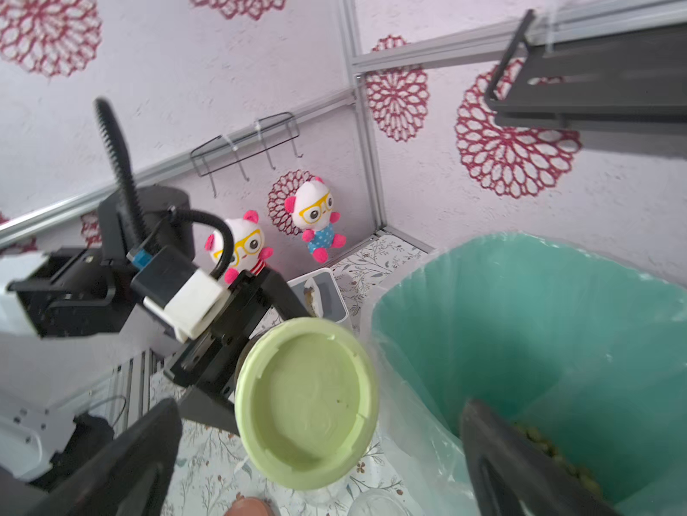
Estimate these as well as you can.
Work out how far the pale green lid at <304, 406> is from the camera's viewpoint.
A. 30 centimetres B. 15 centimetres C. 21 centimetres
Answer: B
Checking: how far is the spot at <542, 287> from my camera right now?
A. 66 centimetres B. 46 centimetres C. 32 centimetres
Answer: C
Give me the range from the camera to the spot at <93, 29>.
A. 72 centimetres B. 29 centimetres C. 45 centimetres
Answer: C
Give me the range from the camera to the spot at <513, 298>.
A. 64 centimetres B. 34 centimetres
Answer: B
